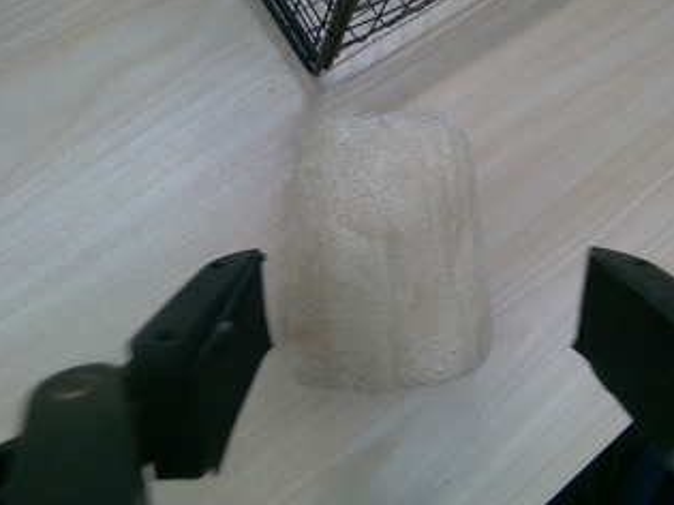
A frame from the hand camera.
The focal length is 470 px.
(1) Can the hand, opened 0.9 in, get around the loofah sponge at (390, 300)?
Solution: No.
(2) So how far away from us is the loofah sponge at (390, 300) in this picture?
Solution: The camera is 12.6 cm from the loofah sponge at (390, 300).
